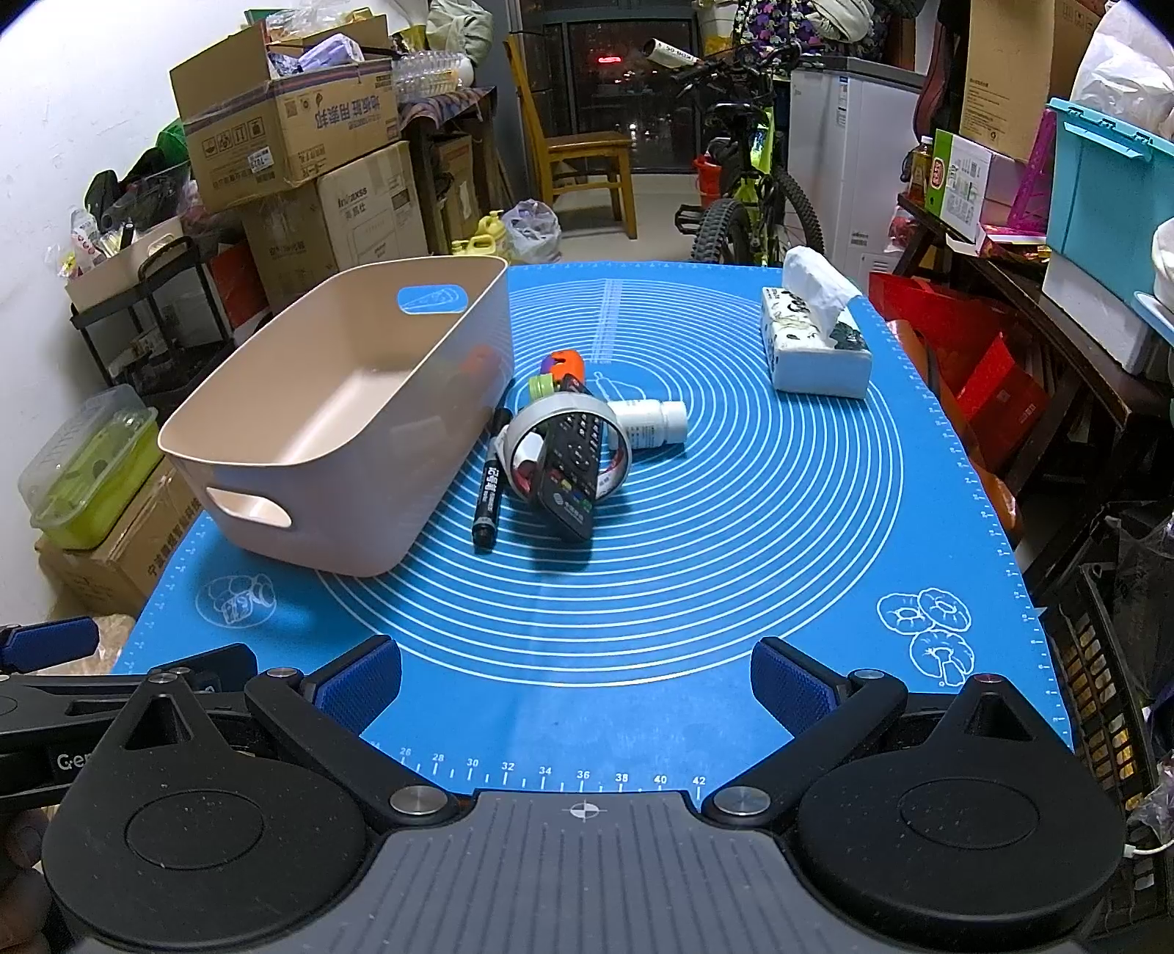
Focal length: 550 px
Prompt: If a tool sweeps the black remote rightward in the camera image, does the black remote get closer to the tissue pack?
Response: yes

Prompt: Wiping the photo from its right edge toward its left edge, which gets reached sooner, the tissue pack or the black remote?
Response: the tissue pack

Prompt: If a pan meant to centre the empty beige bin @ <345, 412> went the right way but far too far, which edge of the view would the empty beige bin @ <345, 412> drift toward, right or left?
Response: right

